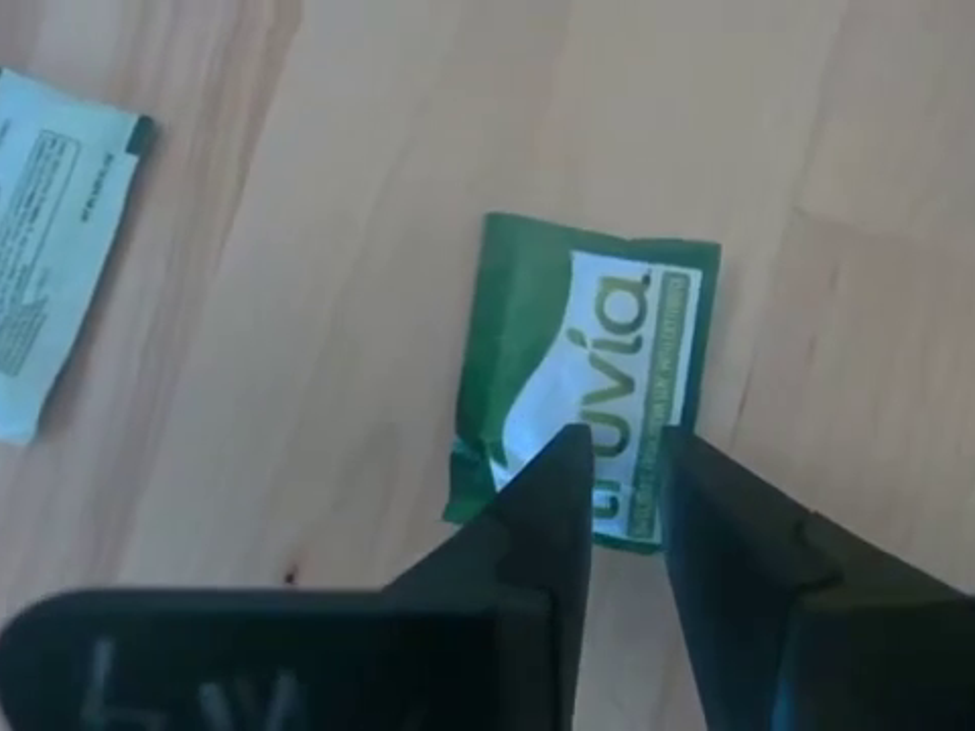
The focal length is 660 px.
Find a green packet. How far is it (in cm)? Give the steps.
Location: (592, 301)
Endpoints: (463, 364), (697, 400)
Size in the image = sqrt((697 - 463)**2 + (400 - 364)**2) = 237 px
Actual size ~ 3.9 cm
Depth = focal length * actual size / size in the image = 660 * 3.9 / 237 = 10.9 cm
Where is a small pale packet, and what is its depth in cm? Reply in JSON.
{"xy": [27, 204], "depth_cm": 11.5}
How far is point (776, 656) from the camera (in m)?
0.064
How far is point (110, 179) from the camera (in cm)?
11.5
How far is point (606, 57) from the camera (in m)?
0.116
